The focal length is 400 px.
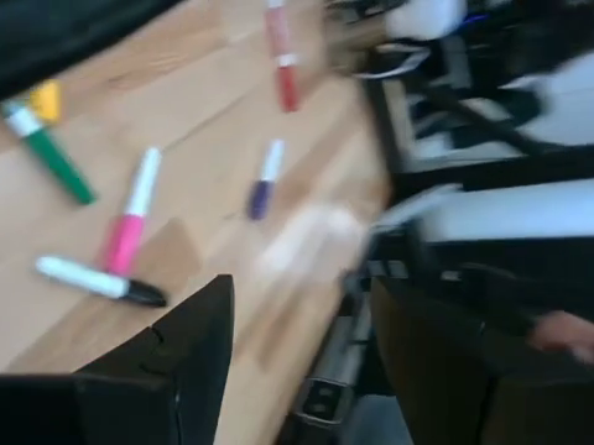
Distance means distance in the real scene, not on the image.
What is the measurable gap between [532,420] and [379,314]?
0.161 ft

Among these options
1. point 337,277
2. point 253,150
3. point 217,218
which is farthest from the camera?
point 337,277

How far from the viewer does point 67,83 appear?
0.221 m

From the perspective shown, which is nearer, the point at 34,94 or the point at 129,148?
the point at 34,94

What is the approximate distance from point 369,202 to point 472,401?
1.848 feet

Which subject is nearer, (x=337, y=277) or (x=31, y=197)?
(x=31, y=197)

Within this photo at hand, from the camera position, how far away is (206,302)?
0.086 meters

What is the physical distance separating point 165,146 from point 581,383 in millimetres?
275

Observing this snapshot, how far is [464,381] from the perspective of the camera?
0.222 feet

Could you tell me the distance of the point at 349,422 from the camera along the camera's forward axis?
1.249 ft

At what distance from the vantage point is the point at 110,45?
0.809 ft

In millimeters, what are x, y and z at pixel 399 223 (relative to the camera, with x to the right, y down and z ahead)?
(159, 1, 642)

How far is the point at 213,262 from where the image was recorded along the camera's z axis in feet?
1.034

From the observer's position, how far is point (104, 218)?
9.24 inches

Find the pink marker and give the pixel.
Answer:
[129, 229]

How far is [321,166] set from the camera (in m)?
0.488

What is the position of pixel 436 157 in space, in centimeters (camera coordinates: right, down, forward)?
(23.0, -10.8, 68.4)

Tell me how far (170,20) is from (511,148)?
50.3cm
